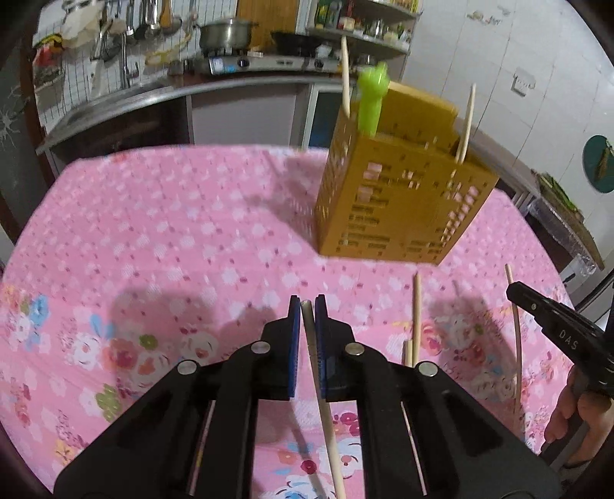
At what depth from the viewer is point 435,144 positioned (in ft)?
0.720

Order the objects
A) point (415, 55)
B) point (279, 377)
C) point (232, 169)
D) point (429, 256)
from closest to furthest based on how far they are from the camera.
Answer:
point (279, 377), point (429, 256), point (232, 169), point (415, 55)

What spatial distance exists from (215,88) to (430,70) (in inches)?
56.13

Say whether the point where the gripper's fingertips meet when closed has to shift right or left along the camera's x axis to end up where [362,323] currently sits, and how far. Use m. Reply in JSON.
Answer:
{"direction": "right", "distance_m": 0.048}

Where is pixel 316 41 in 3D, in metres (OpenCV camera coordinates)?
(0.052, -1.100, 0.930)

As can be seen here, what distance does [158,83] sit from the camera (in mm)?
721

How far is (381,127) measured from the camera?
20.8cm

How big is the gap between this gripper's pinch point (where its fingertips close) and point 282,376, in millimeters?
67

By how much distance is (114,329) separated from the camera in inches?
5.55

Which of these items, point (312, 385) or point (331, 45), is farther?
point (331, 45)

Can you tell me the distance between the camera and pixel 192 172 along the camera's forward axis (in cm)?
29.0

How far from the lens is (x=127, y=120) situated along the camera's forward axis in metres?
0.605

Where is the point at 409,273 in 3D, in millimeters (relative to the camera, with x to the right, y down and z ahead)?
(111, 31, 239)

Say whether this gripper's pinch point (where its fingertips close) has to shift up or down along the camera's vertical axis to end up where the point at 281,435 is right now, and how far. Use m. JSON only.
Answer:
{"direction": "down", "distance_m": 0.096}

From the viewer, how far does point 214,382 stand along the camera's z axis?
0.060m

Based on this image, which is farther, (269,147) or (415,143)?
(269,147)

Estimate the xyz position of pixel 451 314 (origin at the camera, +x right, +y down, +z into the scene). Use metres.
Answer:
(0.155, 0.074, 0.212)

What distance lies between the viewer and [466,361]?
0.577ft

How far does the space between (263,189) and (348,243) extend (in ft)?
0.431

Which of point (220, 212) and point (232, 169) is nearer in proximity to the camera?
point (220, 212)

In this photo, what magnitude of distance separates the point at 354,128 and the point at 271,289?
0.144 m

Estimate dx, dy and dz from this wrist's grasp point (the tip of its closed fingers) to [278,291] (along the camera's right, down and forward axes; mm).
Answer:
(-24, 5, 70)

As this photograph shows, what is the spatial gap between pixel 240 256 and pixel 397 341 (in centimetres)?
16.3

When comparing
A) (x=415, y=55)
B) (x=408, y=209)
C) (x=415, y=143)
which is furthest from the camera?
(x=415, y=55)

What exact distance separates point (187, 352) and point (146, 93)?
3.044ft

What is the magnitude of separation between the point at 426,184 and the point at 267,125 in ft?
3.558

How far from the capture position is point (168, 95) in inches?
23.66
